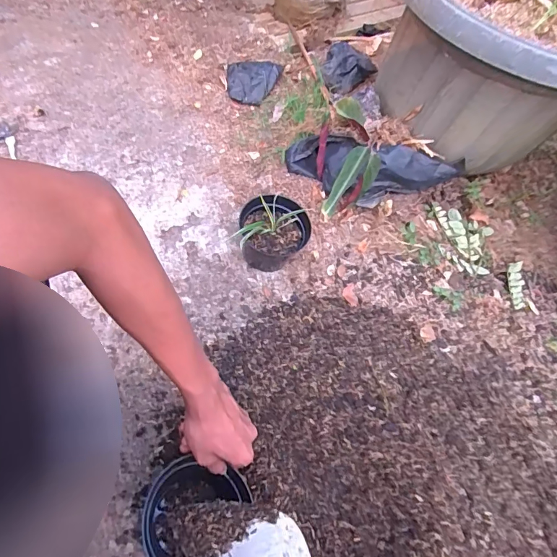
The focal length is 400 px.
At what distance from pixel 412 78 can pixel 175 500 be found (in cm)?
83.4

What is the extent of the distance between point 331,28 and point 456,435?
126.5 cm

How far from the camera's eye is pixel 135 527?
0.568 m

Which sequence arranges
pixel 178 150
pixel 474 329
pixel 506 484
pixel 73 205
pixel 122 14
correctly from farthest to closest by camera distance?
pixel 122 14
pixel 178 150
pixel 474 329
pixel 506 484
pixel 73 205

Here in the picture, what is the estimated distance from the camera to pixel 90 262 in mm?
264

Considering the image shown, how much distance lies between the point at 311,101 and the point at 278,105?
85 mm

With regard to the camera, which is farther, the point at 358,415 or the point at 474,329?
the point at 474,329

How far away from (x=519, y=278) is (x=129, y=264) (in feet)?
2.628

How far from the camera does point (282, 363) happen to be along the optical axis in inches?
25.64

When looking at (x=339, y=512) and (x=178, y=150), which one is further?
(x=178, y=150)

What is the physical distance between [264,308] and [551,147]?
935mm

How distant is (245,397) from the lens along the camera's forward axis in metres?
0.632

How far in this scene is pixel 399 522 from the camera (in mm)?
509

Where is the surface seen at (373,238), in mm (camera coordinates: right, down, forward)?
(186, -85, 842)

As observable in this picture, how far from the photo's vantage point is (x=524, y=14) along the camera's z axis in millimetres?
747

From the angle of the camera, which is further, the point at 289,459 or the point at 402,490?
the point at 289,459

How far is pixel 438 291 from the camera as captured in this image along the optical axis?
82.3cm

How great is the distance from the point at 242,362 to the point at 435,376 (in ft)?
1.031

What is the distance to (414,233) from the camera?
85.3 cm

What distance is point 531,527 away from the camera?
24.48 inches

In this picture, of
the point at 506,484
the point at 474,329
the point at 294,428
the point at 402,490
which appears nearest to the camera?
the point at 402,490

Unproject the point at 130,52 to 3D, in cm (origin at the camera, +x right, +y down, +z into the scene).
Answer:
(-44.0, -67.2, 108.5)

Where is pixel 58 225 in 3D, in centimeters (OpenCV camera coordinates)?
(-13.6, -3.2, 23.1)
